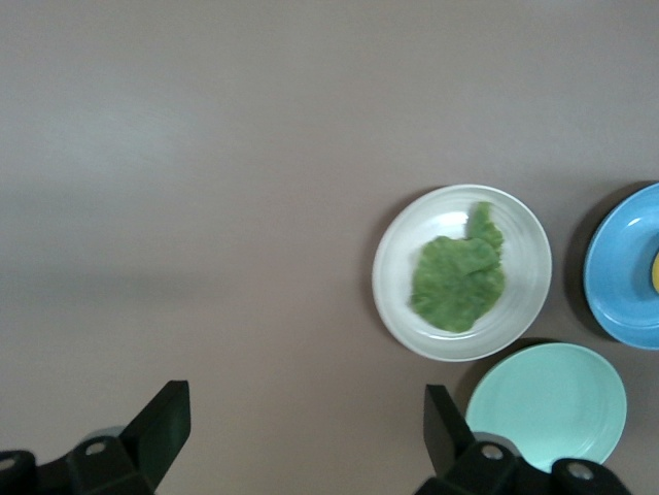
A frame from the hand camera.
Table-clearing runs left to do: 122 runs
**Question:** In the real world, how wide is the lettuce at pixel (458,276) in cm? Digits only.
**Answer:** 11.5

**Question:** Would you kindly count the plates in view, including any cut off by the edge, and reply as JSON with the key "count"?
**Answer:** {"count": 3}

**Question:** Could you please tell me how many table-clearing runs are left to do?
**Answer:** There are 122 runs left to do.

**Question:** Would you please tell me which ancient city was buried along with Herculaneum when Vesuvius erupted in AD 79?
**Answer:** Pompeii

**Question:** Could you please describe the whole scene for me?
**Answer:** Round dishes in white, blue and mint green sit on a plain greyish surface, grouped towards the right. The white one holds a leafy green, and something yellow is partly visible on the blue one. Two black gripper fingers reach in from the bottom edge.

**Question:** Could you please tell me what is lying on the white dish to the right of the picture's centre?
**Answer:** A green lettuce leaf

